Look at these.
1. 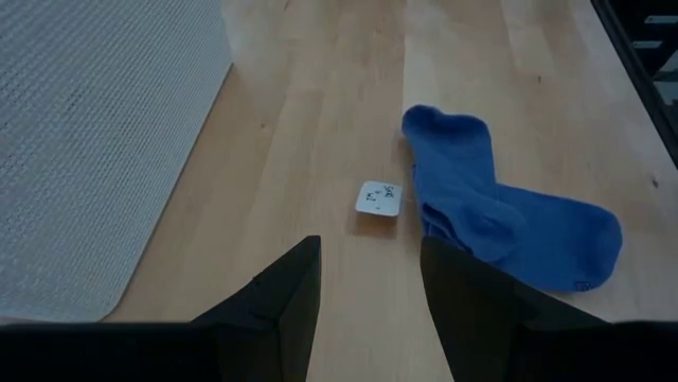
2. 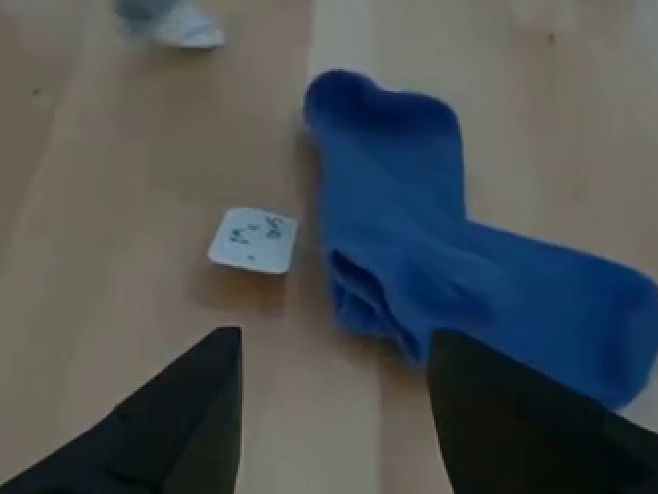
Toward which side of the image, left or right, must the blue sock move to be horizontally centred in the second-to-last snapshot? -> Left
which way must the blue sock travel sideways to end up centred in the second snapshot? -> Left
